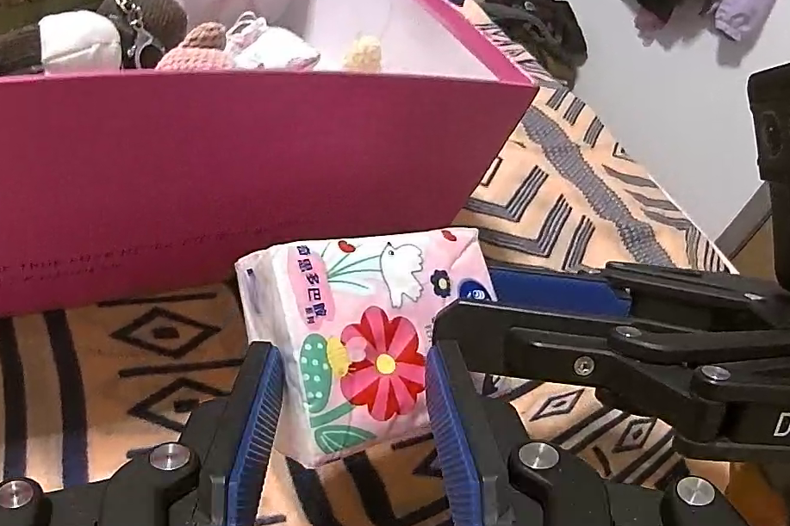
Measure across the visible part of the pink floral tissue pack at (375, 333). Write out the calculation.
Real size ~ 5.1 cm
Edge pixels: (350, 239), (405, 439)
Size in pixels = sqrt((405 - 350)**2 + (439 - 239)**2) = 207 px
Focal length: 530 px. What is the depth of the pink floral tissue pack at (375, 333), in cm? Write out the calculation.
Distance = focal length * real size / size in pixels = 530 * 5.1 / 207 = 13.1 cm
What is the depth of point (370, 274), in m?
0.130
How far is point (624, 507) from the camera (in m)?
0.068
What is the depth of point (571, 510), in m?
0.064
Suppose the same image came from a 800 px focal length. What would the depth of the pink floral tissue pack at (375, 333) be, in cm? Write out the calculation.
Distance = focal length * real size / size in pixels = 800 * 5.1 / 207 = 19.7 cm
